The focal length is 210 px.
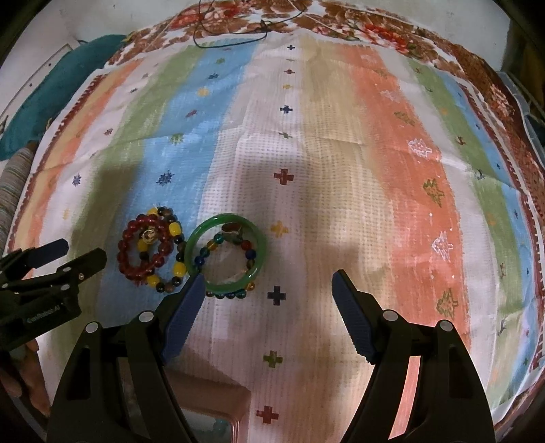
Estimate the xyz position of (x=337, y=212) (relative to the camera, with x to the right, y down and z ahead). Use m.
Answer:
(0.061, -0.010, 0.190)

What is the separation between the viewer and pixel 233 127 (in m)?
0.24

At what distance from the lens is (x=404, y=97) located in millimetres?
275

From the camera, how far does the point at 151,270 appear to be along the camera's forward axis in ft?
0.57

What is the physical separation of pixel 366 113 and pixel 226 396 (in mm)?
371

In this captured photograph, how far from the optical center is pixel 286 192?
0.20 meters

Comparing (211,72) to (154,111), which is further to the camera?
(211,72)

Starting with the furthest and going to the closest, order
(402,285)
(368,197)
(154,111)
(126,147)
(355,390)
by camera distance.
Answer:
(154,111), (126,147), (368,197), (402,285), (355,390)

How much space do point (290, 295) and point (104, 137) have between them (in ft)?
1.27

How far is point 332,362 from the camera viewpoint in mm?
141

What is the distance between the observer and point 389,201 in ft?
0.64

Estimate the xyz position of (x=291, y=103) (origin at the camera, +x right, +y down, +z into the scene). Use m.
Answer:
(0.026, -0.162, 0.253)

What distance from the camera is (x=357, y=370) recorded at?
13.6 centimetres

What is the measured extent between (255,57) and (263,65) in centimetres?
4.9

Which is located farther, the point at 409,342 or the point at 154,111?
the point at 154,111

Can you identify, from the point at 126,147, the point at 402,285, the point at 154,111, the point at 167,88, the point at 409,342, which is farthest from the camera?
the point at 167,88

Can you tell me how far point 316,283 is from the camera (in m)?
0.17

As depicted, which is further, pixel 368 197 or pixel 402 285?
pixel 368 197

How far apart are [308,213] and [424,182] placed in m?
0.16

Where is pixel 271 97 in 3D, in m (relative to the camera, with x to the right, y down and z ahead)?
(0.000, -0.177, 0.260)

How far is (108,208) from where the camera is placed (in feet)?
0.68

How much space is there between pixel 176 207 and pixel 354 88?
0.32 meters

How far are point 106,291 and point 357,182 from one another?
0.972ft
